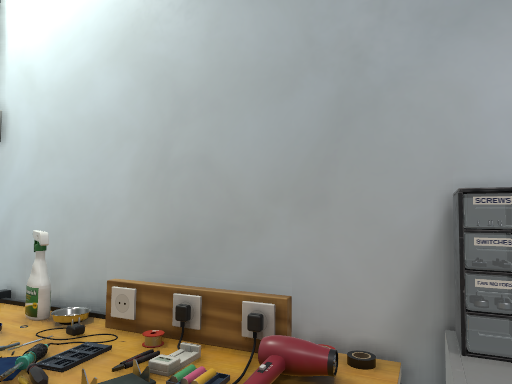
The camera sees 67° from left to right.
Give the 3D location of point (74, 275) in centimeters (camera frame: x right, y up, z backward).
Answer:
(-61.7, -28.4, -131.0)

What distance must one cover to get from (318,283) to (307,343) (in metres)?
0.21

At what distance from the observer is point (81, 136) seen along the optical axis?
133.8 cm

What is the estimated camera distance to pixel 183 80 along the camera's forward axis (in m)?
1.18

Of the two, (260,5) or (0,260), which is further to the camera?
(0,260)

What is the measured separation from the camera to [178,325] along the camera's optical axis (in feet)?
3.25

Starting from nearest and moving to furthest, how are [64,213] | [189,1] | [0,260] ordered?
1. [189,1]
2. [64,213]
3. [0,260]

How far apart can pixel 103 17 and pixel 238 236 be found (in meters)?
0.91

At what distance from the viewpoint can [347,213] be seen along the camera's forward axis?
3.127 feet

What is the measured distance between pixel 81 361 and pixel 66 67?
103.5 centimetres

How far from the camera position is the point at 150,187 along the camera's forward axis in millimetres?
1204

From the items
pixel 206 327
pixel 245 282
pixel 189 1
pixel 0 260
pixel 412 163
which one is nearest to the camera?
pixel 412 163

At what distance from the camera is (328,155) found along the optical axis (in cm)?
98.2

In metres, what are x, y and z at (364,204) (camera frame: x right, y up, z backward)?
(0.264, -0.030, -0.938)

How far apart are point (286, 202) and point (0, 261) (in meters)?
1.17

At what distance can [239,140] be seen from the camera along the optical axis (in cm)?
108.8

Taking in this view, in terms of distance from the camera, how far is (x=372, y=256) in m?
0.92

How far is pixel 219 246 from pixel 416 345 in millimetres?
551

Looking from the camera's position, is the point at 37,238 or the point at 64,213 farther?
the point at 64,213

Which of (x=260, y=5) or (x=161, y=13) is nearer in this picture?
(x=260, y=5)

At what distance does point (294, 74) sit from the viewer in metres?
1.03

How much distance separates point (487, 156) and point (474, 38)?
0.27 m

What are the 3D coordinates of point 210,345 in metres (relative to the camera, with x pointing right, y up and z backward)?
(-0.114, -0.384, -0.963)
